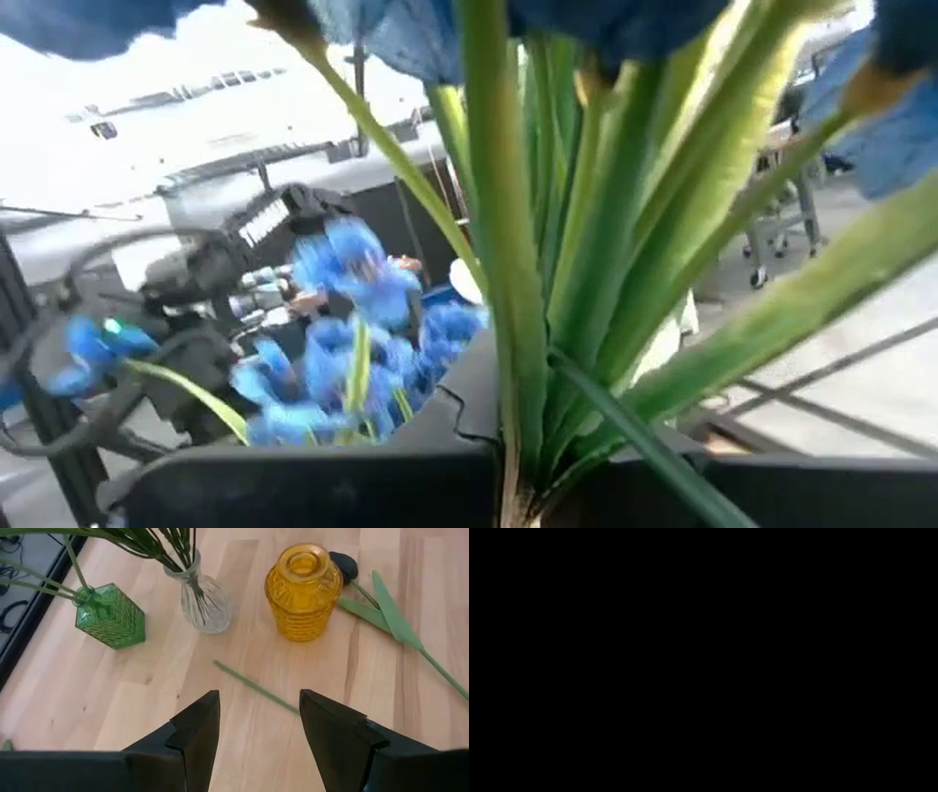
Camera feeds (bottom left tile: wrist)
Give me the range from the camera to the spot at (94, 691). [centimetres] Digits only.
32.2
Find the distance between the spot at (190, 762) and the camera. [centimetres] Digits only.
6.7
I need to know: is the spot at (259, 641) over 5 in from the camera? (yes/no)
yes
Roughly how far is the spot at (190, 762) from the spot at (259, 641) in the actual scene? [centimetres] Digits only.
23.9
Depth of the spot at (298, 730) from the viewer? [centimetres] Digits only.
24.8
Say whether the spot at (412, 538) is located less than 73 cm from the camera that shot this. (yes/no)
yes
